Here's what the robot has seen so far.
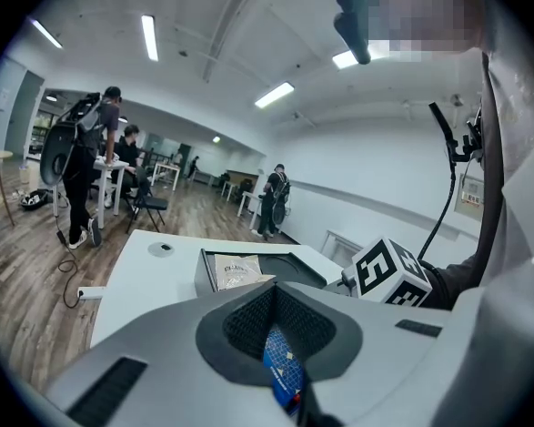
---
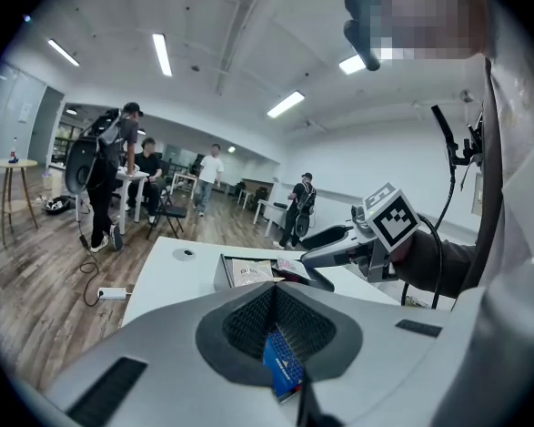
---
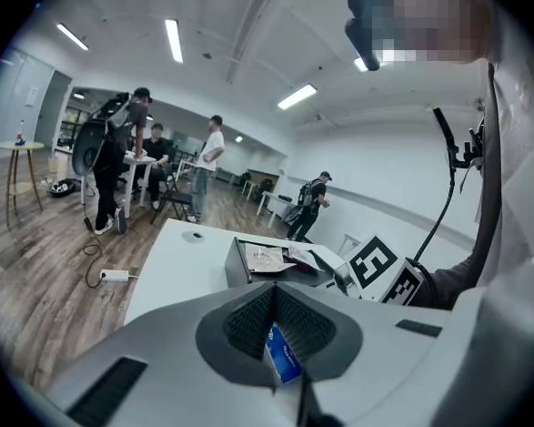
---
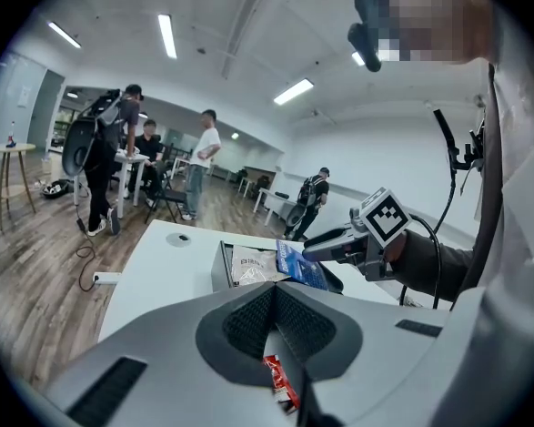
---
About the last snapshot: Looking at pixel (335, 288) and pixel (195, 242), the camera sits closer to pixel (335, 288).
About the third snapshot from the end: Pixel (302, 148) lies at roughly 3.90 m from the camera.
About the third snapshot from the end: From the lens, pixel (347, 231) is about 0.22 m away.
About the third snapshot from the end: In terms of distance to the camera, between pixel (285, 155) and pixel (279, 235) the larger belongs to pixel (285, 155).
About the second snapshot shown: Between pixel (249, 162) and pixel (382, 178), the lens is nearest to pixel (382, 178).
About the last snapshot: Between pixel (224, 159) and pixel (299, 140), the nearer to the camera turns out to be pixel (299, 140).
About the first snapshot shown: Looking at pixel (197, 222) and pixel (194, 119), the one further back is pixel (194, 119).
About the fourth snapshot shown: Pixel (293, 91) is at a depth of 2.10 m.
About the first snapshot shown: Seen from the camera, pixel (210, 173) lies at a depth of 5.47 m.
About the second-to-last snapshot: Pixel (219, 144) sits 1.84 m from the camera.
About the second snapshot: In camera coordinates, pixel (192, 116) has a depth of 3.14 m.
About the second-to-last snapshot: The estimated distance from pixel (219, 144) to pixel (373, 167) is 2.69 m.
